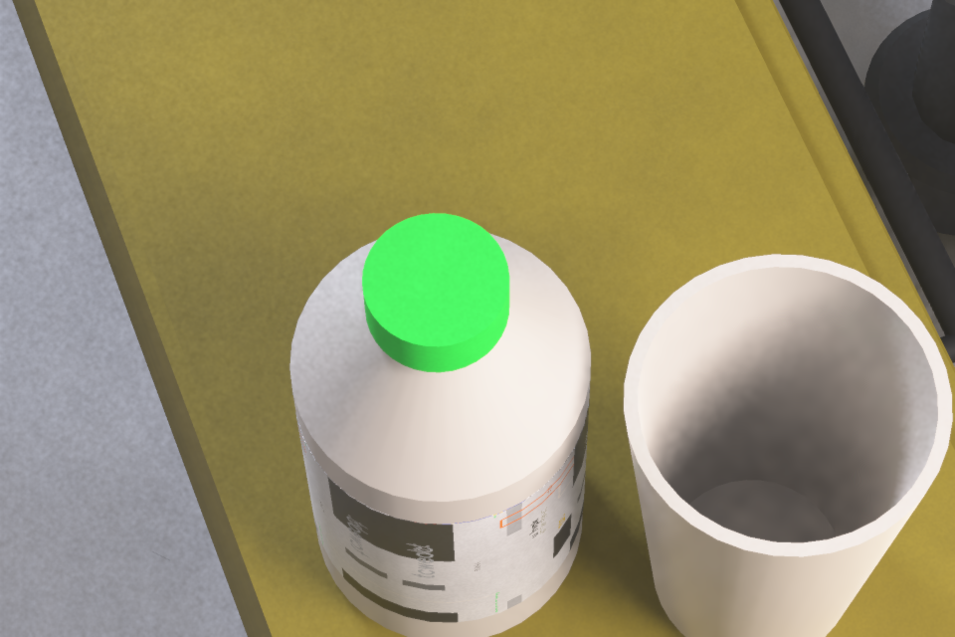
Seen from the camera, the bottle at (444, 427) lies at a depth of 24 inches.
The estimated distance from the spot at (874, 13) to the cup at (779, 441) is 12 inches.
Along the camera's viewing axis, the cup at (779, 441) is 28 inches out.
The spot at (544, 560) lies at a distance from the bottle at (444, 427) of about 3 inches.
The spot at (385, 70) appears at a camera distance of 31 inches.
From where the picture was taken, the spot at (551, 495) is about 26 inches away.
Between the spot at (874, 13) and the spot at (544, 560), the one more in the foreground is the spot at (544, 560).
The camera sees the spot at (94, 309) at a depth of 37 inches.
